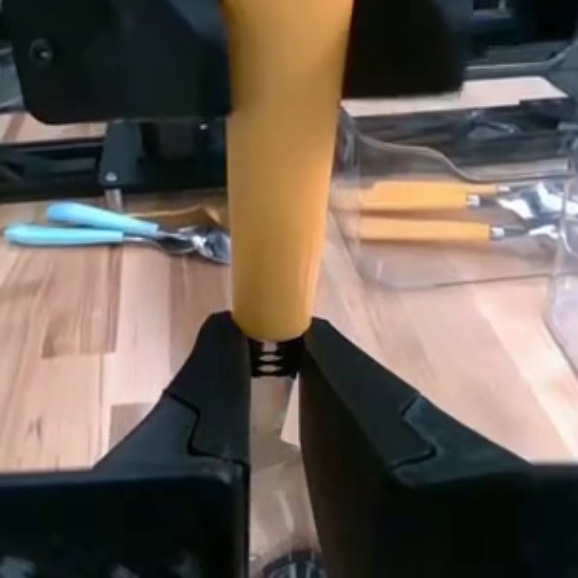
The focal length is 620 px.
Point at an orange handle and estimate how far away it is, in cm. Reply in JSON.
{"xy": [377, 229], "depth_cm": 43.1}
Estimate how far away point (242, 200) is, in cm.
8.5
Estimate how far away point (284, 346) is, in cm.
9.7
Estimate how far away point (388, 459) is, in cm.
6.1
